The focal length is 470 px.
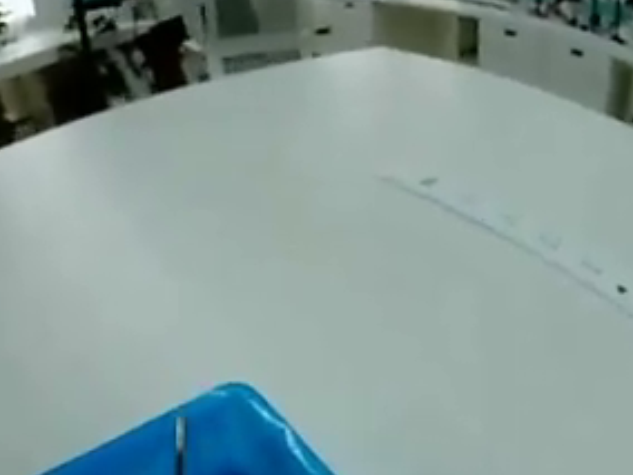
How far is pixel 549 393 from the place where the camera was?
0.23 m

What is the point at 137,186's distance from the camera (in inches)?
16.69

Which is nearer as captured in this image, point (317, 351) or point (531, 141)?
point (317, 351)

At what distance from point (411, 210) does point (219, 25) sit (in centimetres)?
178.8

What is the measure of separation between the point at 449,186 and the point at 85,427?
14.38 inches

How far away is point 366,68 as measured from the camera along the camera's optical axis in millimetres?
849

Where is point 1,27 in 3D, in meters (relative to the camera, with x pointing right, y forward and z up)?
(-1.810, 2.229, 1.398)

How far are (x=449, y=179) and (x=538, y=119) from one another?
330 millimetres

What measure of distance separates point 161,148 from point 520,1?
5.52 m

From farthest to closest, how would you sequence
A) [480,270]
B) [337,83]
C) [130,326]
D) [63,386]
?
[337,83]
[480,270]
[130,326]
[63,386]

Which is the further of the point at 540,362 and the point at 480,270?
the point at 480,270

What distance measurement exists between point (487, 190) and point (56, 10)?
4.31 m

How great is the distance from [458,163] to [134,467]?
1.414 feet

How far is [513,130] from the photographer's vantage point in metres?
0.59

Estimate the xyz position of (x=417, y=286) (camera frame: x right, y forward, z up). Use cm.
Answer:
(6.8, 30.7, -3.0)

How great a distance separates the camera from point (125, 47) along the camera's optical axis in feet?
6.50

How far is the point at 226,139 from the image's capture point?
524mm

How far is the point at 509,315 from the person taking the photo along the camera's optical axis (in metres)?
0.29

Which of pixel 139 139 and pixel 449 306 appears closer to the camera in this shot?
pixel 449 306

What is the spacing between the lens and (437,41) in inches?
127.46

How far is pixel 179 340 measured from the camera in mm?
255

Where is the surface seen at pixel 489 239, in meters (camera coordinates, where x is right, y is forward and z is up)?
(0.140, 0.361, 0.001)

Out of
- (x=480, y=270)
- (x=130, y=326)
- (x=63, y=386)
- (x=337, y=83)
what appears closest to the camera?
(x=63, y=386)
